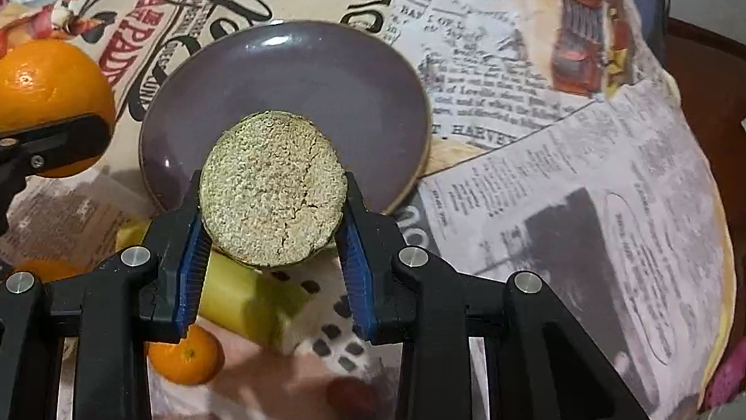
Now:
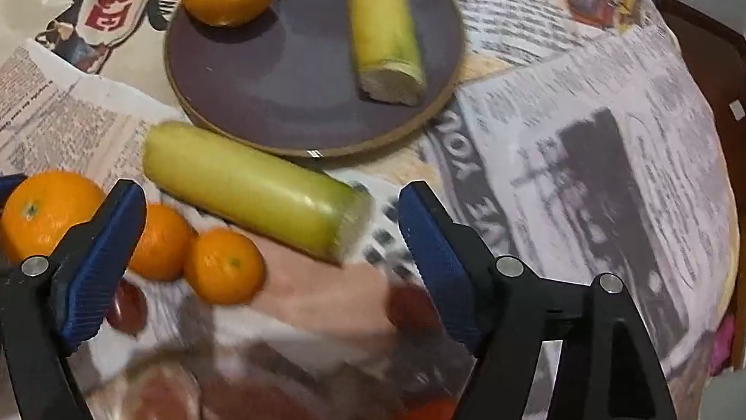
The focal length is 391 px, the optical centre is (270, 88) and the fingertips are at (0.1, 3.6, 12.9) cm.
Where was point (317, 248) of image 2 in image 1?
[264, 341]
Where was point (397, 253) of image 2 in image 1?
[344, 347]
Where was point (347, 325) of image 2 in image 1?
[291, 407]
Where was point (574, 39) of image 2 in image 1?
[555, 113]
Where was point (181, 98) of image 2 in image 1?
[152, 193]
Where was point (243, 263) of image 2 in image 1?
[197, 351]
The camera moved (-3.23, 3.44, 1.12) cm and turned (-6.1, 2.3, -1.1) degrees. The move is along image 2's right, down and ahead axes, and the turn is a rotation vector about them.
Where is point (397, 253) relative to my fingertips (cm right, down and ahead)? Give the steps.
Same point in image 1: (344, 347)
Lens distortion: noticeable, but triangulation still works here
Corrected for the turn = (344, 347) rotated by (6.1, -2.3, 1.1) degrees = (320, 291)
Shift in x = 320 - 397 = -77 px
Pixels from centre = 320 - 270 = 50 px
Depth = (focal length × move right - pixels from centre × move ahead) / shift = (391 × (-3.23) - 50 × 1.12) / (-77) = (-1262.93 - 56) / (-77) = -1318.93 / (-77) = 17.1 cm
Right of the camera ≈ 6.2 cm
Down from the camera ≈ 8.1 cm
From the fingertips = (right, down, depth) - fingertips = (6.2, 8.1, 17.1) - (0.1, 3.6, 12.9) = (6.1, 4.5, 4.2) cm
Is that point where the fingertips would close? no
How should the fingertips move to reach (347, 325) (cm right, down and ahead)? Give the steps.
Same point in image 1: (291, 407)
Lens distortion: too large to triangulate
Estimated depth ≈ 14.6 cm
Right of the camera ≈ 3.4 cm
Down from the camera ≈ 10.4 cm
From the fingertips = (right, down, depth) - fingertips = (3.4, 10.4, 14.6) - (0.1, 3.6, 12.9) = (3.3, 6.8, 1.7) cm
Is that point where the fingertips would close? no
